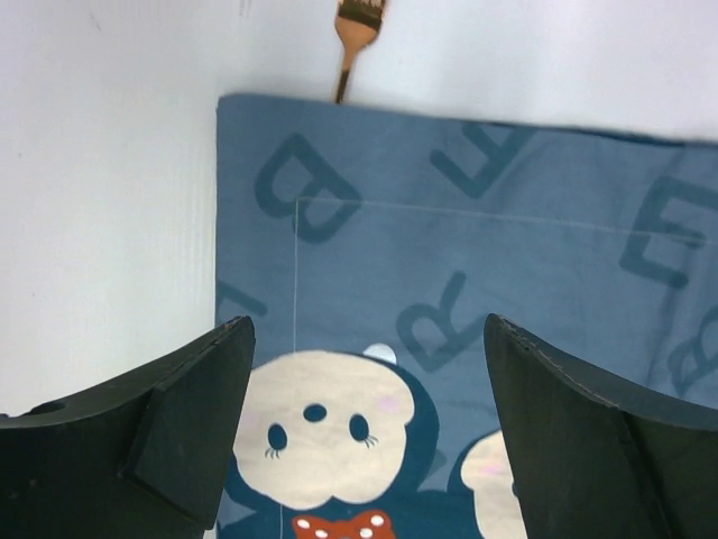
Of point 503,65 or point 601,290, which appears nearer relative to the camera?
point 503,65

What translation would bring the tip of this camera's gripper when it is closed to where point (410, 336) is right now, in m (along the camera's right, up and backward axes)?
(0.028, -0.023, -0.130)

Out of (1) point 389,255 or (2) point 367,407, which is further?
(2) point 367,407

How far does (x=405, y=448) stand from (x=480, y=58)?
250 millimetres

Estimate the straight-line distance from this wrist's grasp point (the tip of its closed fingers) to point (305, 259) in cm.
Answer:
12.4

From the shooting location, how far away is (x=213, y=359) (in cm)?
11.2

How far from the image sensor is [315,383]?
29.0 centimetres

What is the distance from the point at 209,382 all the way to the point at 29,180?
0.23 meters

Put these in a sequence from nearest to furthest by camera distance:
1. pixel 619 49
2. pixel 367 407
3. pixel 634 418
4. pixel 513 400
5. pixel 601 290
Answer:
pixel 634 418, pixel 513 400, pixel 619 49, pixel 601 290, pixel 367 407

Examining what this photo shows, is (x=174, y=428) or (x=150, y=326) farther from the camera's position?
(x=150, y=326)

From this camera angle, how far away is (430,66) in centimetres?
23.4

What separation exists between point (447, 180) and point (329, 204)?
6.9 cm

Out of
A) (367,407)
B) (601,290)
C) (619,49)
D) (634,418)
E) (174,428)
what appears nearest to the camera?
(634,418)

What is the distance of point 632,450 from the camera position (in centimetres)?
6.5

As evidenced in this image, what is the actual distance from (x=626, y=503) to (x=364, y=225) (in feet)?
0.67

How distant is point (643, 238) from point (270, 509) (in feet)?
1.03

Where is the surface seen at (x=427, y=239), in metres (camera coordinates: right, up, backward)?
(0.038, 0.018, -0.261)

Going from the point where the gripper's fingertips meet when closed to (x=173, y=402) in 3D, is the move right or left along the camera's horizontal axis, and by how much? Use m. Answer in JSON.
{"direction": "left", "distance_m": 0.041}

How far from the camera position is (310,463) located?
1.015 ft

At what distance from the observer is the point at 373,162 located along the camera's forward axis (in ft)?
0.81

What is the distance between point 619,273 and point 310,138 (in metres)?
0.20

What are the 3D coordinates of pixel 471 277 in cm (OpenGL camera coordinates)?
(6.5, -0.5, -26.8)

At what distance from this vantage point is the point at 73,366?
0.29 meters

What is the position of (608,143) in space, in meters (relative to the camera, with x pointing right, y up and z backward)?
(0.136, 0.071, -0.243)

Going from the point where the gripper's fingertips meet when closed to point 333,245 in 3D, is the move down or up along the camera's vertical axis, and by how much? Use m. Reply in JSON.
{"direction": "up", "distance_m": 0.034}

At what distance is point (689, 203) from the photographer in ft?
0.83

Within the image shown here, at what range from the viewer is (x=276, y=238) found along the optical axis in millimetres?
261
